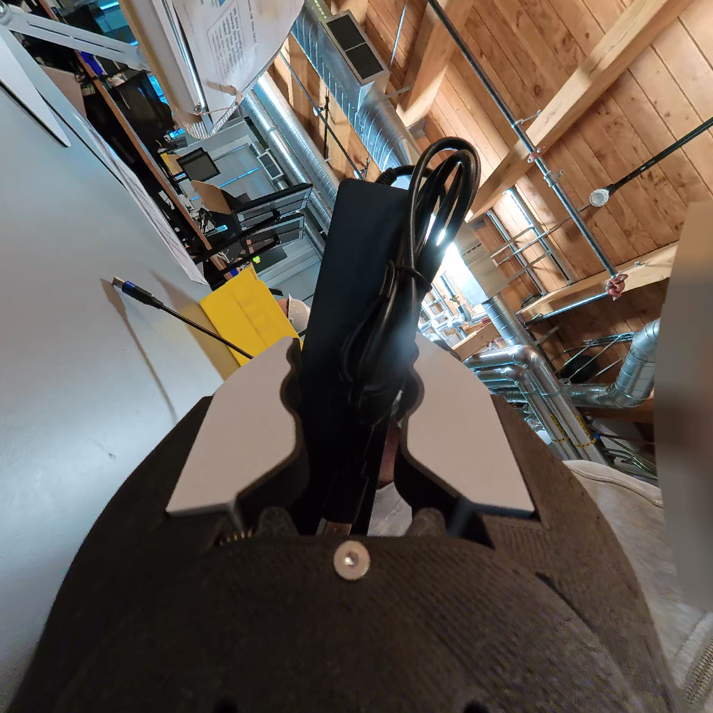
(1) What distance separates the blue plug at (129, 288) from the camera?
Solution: 21.7 cm.
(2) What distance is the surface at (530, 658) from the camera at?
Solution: 4.0 cm.
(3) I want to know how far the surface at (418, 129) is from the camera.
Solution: 340.2 cm.
